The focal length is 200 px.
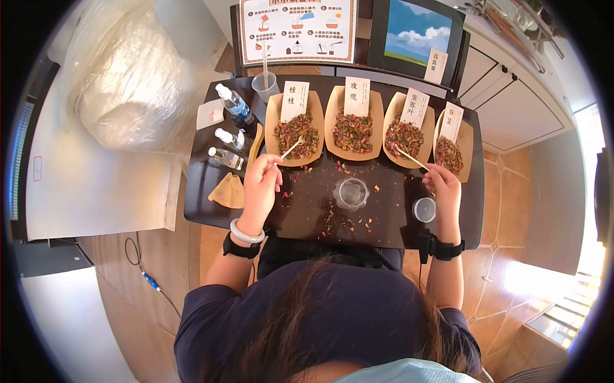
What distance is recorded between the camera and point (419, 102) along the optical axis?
367 millimetres

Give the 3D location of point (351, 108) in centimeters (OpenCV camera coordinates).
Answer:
(9.0, -19.9, 40.1)

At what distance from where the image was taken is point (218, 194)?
415 mm

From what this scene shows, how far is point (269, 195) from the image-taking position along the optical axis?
31.7cm

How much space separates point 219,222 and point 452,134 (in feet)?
2.022

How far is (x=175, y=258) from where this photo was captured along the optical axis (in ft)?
3.639

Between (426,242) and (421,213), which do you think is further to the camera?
(421,213)

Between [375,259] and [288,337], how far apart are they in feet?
1.000

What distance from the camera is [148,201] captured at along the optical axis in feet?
3.592

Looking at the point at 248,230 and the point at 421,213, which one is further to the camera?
the point at 421,213

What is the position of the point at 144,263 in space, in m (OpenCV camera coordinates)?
(-1.392, 0.555, 1.131)

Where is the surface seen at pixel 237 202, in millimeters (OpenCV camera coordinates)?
(-162, 11, 412)

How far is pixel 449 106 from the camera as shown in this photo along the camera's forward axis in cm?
34.7

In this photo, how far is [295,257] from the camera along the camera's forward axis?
0.418 metres

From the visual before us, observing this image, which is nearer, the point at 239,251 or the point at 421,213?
the point at 239,251

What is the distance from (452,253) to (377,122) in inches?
12.14

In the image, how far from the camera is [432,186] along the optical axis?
343mm

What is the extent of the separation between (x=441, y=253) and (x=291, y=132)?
1.295 feet

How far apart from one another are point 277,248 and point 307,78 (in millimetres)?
401

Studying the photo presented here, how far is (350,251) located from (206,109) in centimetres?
50.9

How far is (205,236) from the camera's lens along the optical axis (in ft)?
3.611
